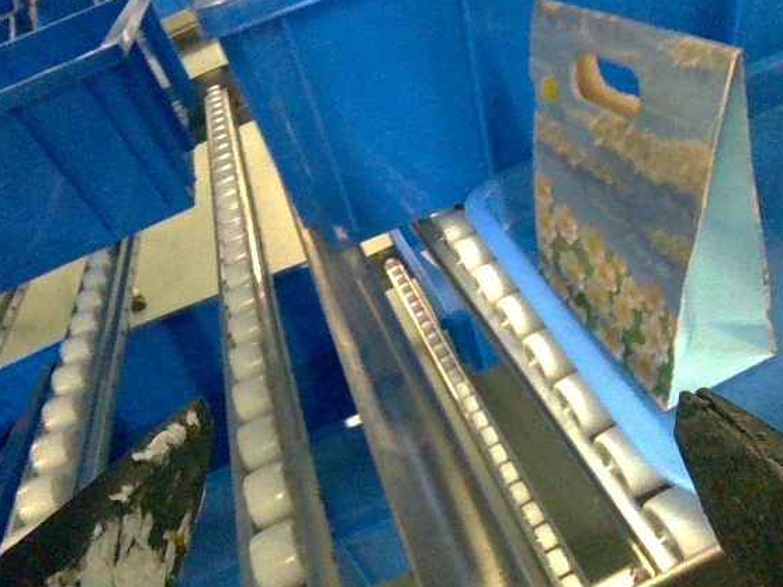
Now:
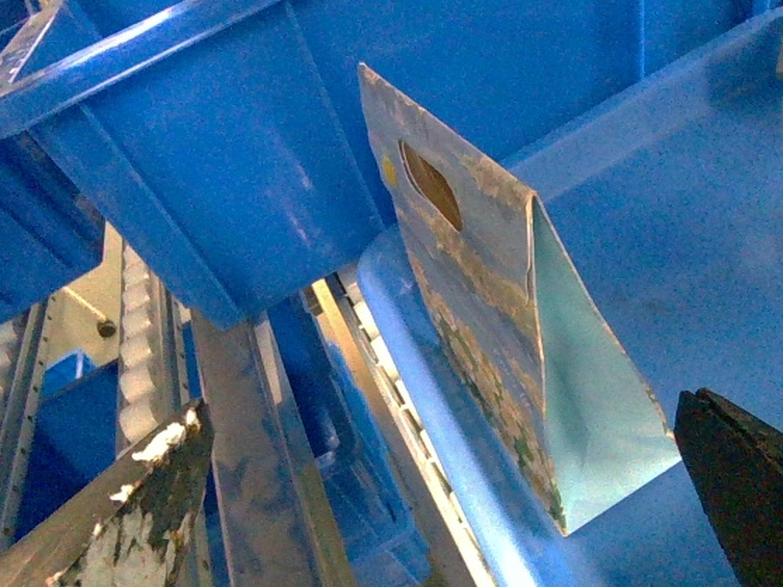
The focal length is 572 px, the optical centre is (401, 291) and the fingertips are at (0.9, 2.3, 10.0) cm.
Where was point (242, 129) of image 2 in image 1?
[397, 64]
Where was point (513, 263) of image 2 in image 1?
[699, 120]
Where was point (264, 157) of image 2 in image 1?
[409, 92]
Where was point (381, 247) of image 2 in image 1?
[489, 190]
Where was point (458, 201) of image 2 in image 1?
[643, 86]
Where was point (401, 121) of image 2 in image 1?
[585, 34]
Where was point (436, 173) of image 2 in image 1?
[617, 72]
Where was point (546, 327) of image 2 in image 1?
[714, 177]
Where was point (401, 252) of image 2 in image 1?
[507, 195]
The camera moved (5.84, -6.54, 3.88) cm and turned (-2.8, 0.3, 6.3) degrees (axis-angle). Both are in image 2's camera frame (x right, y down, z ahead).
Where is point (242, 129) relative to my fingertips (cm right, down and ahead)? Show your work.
Match in image 1: (397, 64)
Lens distortion: small
Without the rotation = (397, 64) rotated by (2.8, -0.3, -6.3) degrees = (367, 33)
Parallax in x = 367 - 242 = 125 px
Pixels from centre = 367 - 401 = -34 px
Depth = (focal length * move right - pixels from centre * move ahead) / parallax = (572 * 5.84 - (-34) * 3.88) / 125 = (3340.48 - (-131.92)) / 125 = 3472.4 / 125 = 27.8 cm
Right of the camera = (x - centre x) * depth / focal length = (242 - 401) * 27.8 / 572 = -7.7 cm
Down from the camera = (y - centre y) * depth / focal length = (129 - 291) * 27.8 / 572 = -7.9 cm
From the fingertips = (right, down, depth) - fingertips = (-7.7, -7.9, 27.8) - (0.9, 2.3, 10.0) = (-8.6, -10.2, 17.8) cm
Would the fingertips close on that exact spot? no
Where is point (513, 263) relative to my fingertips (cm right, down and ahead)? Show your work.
Match in image 1: (699, 120)
Lens distortion: small
Without the rotation = (699, 120) rotated by (2.8, -0.3, -6.3) degrees = (678, 57)
Parallax in y = 57 - 263 = -206 px
Pixels from centre = 57 - 291 = -234 px
Depth = (focal length * move down - pixels from centre * move ahead) / parallax = (572 * (-6.54) - (-234) * 3.88) / (-206) = (-3740.88 - (-907.92)) / (-206) = -2832.96 / (-206) = 13.8 cm
Right of the camera = (x - centre x) * depth / focal length = (513 - 401) * 13.8 / 572 = 2.7 cm
Down from the camera = (y - centre y) * depth / focal length = (263 - 291) * 13.8 / 572 = -0.7 cm
From the fingertips = (right, down, depth) - fingertips = (2.7, -0.7, 13.8) - (0.9, 2.3, 10.0) = (1.8, -3.0, 3.8) cm
Would the fingertips close on that exact spot? no
